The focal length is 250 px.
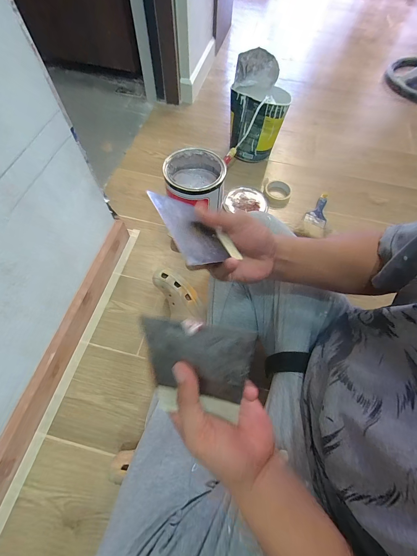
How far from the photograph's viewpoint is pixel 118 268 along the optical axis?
2.365 feet

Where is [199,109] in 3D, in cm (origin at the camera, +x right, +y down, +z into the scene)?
(-4.1, -74.4, 108.7)

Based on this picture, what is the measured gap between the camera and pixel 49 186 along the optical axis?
1.457ft

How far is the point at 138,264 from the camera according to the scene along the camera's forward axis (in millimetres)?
730

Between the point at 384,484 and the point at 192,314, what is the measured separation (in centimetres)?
40.9

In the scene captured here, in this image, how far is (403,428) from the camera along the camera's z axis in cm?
24.1

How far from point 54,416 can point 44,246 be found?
375mm

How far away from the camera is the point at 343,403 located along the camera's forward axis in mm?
300

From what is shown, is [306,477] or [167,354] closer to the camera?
[167,354]

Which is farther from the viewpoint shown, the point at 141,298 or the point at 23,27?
the point at 141,298

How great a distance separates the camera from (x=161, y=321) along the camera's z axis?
0.231 m

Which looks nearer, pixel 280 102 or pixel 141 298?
pixel 141 298

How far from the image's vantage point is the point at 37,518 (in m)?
0.469

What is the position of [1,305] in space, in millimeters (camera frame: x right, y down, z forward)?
(-336, 44, 401)

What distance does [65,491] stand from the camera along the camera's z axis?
1.616 feet

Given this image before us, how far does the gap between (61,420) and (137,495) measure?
330 millimetres

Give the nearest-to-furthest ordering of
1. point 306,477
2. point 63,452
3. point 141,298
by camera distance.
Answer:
point 306,477 < point 63,452 < point 141,298

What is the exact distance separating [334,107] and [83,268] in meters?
1.270

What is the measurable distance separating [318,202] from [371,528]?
82.9 cm

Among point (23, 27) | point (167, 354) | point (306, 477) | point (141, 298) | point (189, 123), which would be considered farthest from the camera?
point (189, 123)

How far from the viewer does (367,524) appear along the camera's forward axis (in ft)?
0.758

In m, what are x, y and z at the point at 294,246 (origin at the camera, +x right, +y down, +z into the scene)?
(0.123, -0.046, 0.353)

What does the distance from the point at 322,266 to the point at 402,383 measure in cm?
16.7
